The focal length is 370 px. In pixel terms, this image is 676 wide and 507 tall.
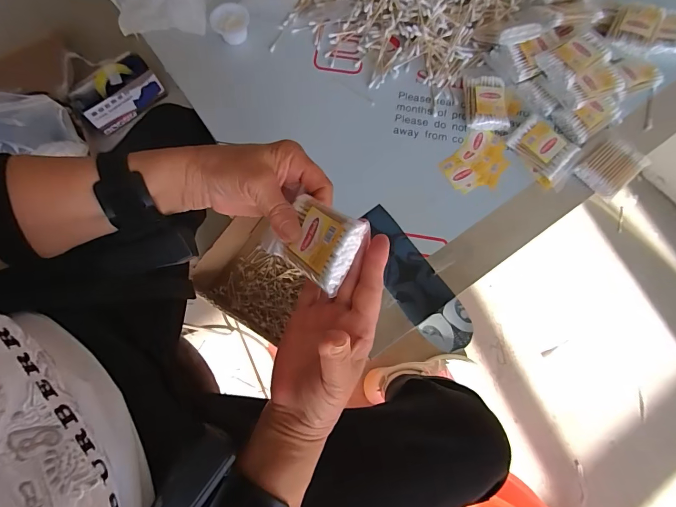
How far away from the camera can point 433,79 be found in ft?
1.65

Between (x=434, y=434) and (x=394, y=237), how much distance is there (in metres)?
0.22

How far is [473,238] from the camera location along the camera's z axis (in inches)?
17.85

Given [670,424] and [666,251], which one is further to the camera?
[666,251]

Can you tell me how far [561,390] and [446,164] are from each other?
0.66m

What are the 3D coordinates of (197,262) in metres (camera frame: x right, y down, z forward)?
(-0.295, 0.020, 0.772)

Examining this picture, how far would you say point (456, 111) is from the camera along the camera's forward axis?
49.9cm

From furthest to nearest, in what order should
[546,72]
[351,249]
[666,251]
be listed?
[666,251]
[546,72]
[351,249]

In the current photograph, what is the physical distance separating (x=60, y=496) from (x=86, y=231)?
0.663 ft

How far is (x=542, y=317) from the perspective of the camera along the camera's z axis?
883mm

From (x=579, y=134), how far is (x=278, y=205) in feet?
1.37

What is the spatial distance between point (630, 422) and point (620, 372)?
4.18 inches

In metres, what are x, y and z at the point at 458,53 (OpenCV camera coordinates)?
(0.166, -0.275, 0.506)

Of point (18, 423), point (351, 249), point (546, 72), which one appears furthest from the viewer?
point (546, 72)

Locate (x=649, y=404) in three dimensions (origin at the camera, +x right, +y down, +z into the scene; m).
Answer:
(0.703, 0.343, 0.831)

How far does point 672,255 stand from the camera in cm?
91.2

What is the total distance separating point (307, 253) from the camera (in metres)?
0.29

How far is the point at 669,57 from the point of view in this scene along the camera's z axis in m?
0.51

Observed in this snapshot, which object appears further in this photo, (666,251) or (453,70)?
(666,251)

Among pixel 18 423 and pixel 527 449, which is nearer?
pixel 18 423

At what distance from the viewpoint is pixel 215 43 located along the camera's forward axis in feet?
1.76

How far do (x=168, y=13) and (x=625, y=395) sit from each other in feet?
3.75

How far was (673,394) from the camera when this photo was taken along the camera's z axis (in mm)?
838
